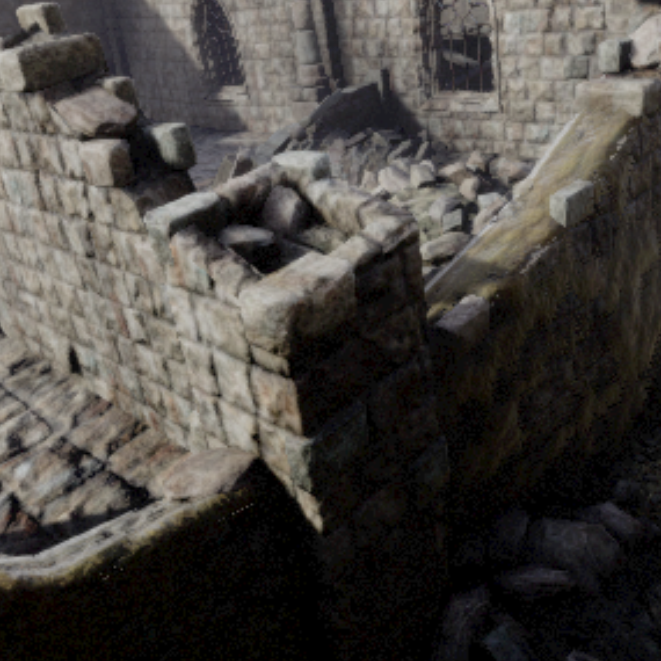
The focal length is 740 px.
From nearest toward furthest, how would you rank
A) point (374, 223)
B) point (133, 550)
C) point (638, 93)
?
point (133, 550) < point (374, 223) < point (638, 93)

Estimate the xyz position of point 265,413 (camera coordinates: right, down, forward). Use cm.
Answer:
(-44, 56, 517)

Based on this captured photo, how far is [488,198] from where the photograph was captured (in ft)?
36.7

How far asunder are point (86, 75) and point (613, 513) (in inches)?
269

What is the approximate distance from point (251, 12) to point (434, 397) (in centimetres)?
1552

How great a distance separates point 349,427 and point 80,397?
4834 millimetres

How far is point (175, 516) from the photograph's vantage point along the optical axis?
503 centimetres

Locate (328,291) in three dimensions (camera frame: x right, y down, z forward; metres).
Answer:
(-0.01, -0.26, 4.69)

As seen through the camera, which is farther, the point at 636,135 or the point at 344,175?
the point at 344,175

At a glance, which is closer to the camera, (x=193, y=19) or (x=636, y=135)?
(x=636, y=135)

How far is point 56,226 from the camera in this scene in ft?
24.6

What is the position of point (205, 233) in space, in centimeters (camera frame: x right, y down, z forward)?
(-87, -69, 513)

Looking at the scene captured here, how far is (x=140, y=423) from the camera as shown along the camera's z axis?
320 inches

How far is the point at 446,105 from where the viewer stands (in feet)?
50.1

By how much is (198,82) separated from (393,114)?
7.73m

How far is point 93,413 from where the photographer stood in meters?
8.50

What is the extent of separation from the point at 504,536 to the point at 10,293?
22.3ft

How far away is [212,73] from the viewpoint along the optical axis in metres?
21.1

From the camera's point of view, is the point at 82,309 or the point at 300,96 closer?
the point at 82,309

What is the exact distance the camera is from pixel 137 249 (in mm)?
6309

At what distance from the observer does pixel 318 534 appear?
17.7 feet

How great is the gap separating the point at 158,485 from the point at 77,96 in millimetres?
3635

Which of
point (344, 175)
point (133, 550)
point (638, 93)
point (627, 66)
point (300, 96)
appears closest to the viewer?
point (133, 550)
